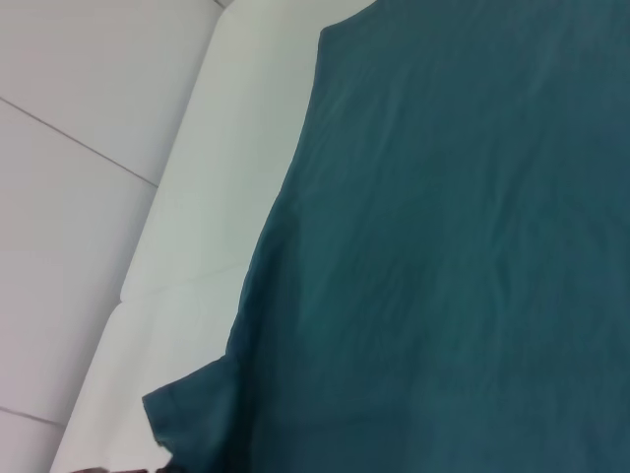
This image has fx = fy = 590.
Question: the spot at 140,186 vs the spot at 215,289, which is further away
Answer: The spot at 140,186

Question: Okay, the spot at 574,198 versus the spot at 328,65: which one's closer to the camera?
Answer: The spot at 574,198

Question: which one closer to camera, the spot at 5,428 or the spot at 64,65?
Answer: The spot at 5,428

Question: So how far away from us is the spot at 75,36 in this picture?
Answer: 92.4 cm

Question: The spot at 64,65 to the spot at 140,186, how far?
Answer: 20.9 cm

